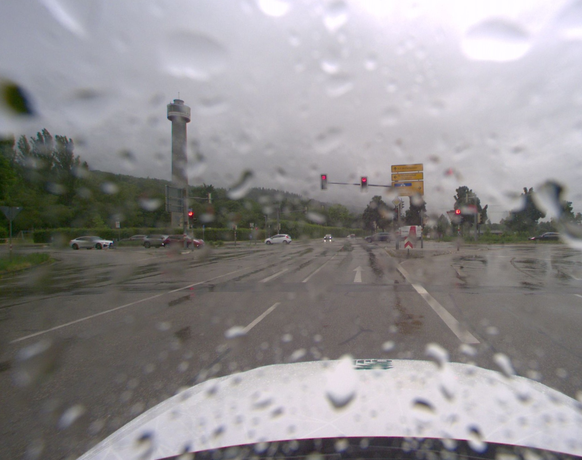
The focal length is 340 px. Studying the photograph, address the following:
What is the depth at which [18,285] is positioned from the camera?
62.1ft

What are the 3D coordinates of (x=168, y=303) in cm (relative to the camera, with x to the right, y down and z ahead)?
(-258, 161, 824)

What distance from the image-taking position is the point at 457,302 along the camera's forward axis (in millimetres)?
6704

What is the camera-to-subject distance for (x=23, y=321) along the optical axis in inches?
285

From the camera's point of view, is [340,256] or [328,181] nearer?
[340,256]

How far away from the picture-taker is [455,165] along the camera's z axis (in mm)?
24658

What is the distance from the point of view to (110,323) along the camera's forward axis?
258 inches

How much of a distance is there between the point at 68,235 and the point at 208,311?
69853mm

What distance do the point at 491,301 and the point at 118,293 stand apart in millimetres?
9345

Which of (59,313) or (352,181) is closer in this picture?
(59,313)

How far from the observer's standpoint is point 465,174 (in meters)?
24.4

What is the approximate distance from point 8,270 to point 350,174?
2071 cm

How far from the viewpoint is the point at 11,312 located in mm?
8269

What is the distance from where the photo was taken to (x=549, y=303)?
625 centimetres

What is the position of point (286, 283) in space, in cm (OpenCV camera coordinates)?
(-2, 155, 1024)

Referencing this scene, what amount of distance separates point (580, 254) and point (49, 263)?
34285mm

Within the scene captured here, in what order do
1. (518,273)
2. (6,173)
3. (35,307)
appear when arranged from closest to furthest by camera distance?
(35,307) < (518,273) < (6,173)

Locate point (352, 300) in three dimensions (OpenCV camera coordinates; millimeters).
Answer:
(1409, 1538, 7381)

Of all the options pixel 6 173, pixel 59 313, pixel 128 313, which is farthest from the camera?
pixel 6 173

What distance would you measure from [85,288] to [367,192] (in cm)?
2086

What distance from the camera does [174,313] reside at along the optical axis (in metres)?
7.10

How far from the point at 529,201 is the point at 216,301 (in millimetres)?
57523
